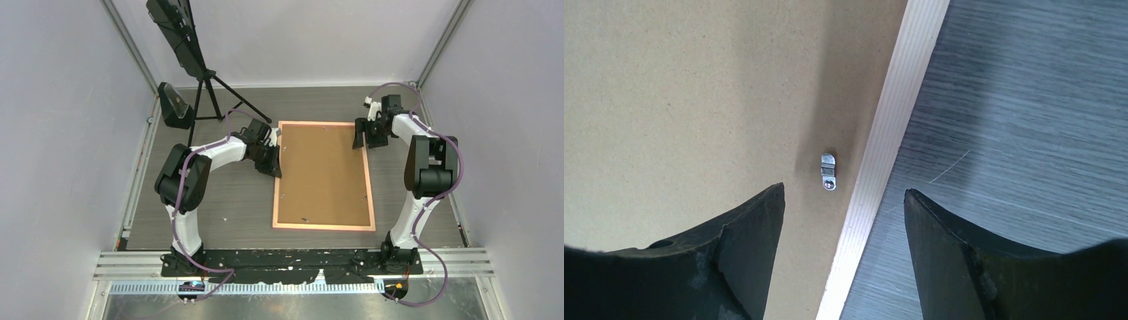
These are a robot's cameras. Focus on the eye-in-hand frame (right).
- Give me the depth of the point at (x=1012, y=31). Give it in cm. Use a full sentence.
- The range from the camera to the point at (x=1012, y=31) is 12.2 cm.
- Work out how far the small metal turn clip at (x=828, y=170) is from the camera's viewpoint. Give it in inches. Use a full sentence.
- Seen from the camera, the small metal turn clip at (x=828, y=170) lies at a depth of 6.8 in.
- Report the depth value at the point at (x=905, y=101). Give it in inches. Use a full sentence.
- The estimated depth of the point at (x=905, y=101) from the camera is 5.6 in.
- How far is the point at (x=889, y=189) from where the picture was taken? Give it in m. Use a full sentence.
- In camera coordinates, the point at (x=889, y=189) has a depth of 0.168 m.
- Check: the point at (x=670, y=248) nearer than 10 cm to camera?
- yes
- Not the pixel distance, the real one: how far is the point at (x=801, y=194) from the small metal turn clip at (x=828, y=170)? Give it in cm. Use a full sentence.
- Measured point to point, the point at (x=801, y=194) and the small metal turn clip at (x=828, y=170) are 2.7 cm apart.
